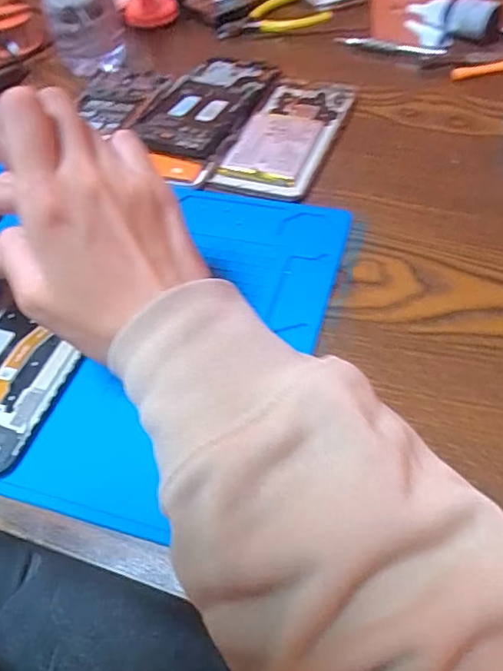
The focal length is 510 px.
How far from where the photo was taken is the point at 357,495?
6.39 inches

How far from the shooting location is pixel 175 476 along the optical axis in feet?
0.61

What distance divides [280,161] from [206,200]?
6.5cm

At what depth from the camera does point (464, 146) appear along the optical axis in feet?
1.25

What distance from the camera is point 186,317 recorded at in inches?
8.21

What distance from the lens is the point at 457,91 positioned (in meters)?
0.42

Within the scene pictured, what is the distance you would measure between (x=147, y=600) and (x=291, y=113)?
1.268ft

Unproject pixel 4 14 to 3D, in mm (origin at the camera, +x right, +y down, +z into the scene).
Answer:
(-247, -321, 517)

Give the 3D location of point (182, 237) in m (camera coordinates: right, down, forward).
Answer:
(-0.031, -0.045, 0.233)

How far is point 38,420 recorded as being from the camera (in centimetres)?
25.6

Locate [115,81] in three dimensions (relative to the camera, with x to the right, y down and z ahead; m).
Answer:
(-0.121, -0.227, 0.459)

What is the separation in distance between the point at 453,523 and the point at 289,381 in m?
0.07

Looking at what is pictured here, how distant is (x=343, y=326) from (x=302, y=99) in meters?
0.24

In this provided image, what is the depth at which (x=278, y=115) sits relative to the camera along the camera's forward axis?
1.349 ft

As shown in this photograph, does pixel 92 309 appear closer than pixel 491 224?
Yes

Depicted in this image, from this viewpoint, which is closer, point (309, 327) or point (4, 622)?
point (309, 327)

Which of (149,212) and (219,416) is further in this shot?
(149,212)

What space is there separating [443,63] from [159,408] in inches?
16.58

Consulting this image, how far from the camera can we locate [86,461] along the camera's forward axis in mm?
259

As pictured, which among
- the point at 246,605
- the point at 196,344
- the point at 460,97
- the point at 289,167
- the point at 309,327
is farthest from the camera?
the point at 460,97

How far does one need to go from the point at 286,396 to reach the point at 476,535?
8.0cm

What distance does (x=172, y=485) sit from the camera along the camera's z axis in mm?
185

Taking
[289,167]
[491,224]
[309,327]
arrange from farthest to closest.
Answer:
[289,167] > [491,224] > [309,327]
